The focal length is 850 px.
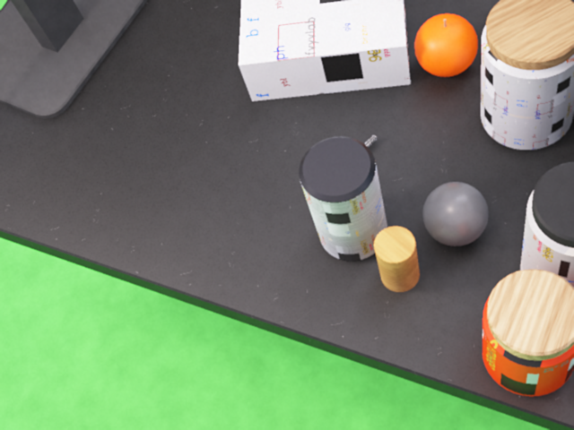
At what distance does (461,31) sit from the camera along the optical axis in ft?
2.777

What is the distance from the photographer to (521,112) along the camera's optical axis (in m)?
0.774

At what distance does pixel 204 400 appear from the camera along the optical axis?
157.1cm

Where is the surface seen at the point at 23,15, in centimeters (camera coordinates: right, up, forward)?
(-29.8, 22.6, 96.1)

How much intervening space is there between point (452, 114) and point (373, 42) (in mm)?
109

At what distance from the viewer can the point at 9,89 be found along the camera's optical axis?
98.9 centimetres

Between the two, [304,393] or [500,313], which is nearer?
[500,313]

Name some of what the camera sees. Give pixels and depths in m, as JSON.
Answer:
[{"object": "cylinder", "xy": [397, 258], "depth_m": 0.731}, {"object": "ball", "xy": [455, 213], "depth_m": 0.750}, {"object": "box", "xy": [322, 47], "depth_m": 0.860}, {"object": "can", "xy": [343, 196], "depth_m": 0.705}]

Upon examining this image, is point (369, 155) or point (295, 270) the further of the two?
point (295, 270)

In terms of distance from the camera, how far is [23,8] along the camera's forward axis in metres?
0.944

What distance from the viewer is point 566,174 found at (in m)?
0.658

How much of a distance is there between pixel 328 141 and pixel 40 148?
38.0 centimetres

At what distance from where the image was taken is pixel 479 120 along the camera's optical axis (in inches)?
33.78

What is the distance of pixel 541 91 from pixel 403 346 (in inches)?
10.05

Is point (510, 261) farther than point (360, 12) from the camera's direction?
No

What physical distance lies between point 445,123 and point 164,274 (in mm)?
322

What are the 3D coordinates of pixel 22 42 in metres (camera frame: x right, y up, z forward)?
(-0.318, 0.208, 1.021)

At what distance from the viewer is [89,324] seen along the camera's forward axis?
1.694 meters
